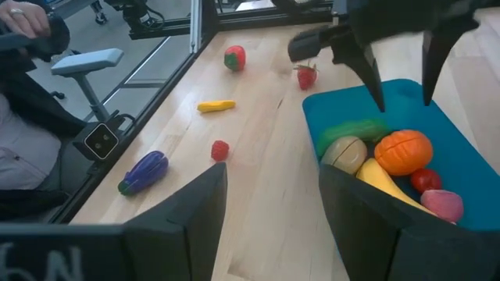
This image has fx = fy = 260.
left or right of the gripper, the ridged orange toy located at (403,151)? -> right
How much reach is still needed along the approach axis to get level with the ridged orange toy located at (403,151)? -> 13.5 cm
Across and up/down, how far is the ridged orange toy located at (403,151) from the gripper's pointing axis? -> 14.2 cm right / 4.3 cm down
